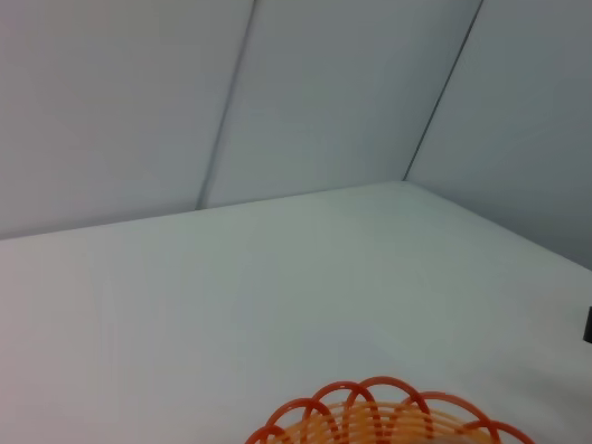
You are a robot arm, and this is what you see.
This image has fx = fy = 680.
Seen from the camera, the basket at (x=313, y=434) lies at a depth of 11.7 inches.
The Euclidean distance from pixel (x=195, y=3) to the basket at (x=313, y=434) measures 12.0 inches.
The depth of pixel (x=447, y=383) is 17.6 inches.
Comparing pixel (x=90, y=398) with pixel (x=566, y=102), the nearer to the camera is pixel (x=90, y=398).
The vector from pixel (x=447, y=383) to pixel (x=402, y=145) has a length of 17.4 inches.
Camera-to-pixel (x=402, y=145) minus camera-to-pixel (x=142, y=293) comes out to 16.3 inches.
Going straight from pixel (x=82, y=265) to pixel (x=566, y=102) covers 23.7 inches.
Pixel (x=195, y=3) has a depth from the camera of 18.4 inches.
